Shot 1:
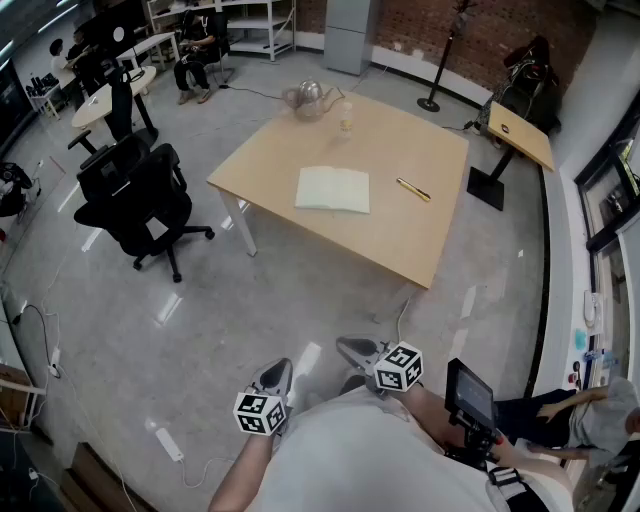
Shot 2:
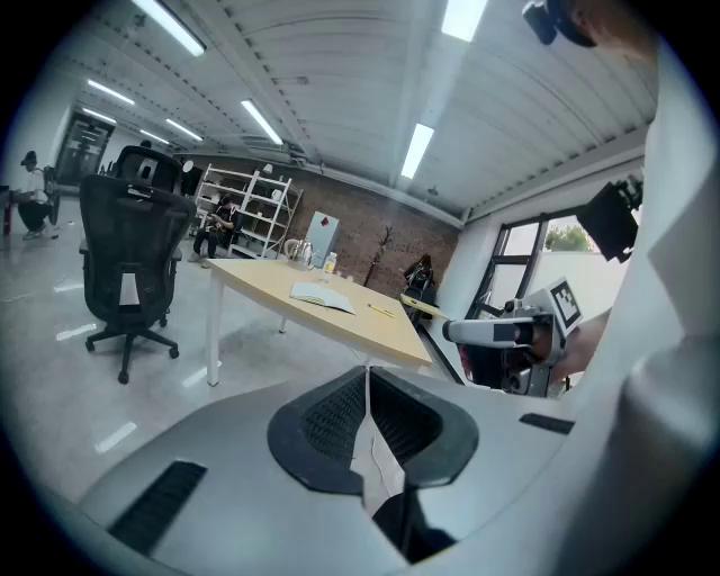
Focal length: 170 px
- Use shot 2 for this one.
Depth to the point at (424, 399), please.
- I'd say 0.07 m.
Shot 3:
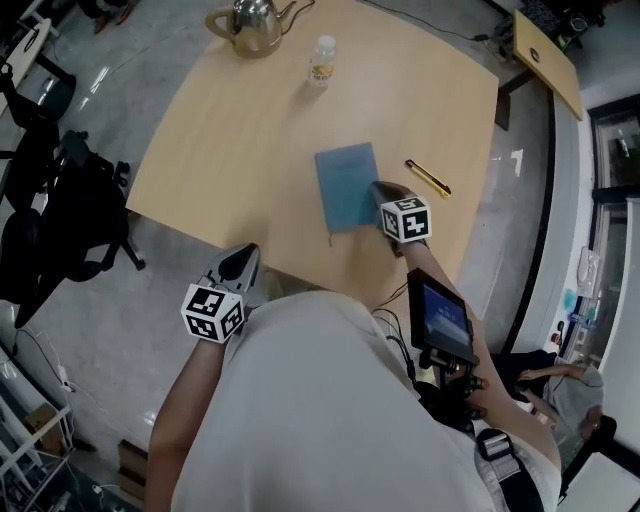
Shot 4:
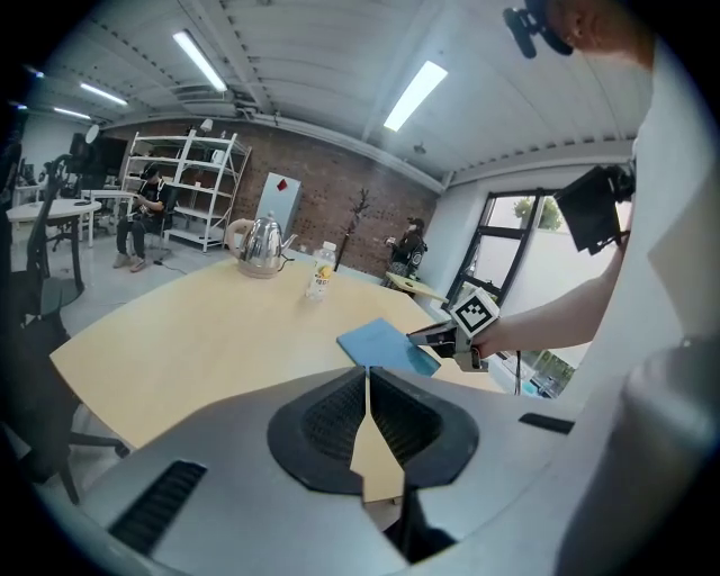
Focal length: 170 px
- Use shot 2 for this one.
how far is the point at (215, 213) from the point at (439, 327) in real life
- Looks like 4.51 m.
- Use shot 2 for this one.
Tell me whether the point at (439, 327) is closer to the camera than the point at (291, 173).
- Yes
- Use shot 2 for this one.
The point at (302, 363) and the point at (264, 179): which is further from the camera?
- Farther: the point at (264, 179)
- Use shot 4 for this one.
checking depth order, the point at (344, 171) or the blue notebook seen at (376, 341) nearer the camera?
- It looks like the blue notebook seen at (376, 341) is nearer.
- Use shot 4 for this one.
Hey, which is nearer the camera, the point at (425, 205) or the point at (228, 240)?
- The point at (228, 240) is closest.
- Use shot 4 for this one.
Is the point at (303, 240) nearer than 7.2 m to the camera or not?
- Yes
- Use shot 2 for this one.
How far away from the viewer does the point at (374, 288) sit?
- Around 3.88 m.
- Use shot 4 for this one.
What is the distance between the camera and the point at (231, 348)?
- About 0.25 m.
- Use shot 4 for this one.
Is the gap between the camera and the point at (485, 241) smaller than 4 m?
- Yes
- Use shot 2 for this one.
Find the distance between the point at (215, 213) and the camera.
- The depth is 2.20 m.
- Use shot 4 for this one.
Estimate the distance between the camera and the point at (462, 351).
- That's 0.29 m.
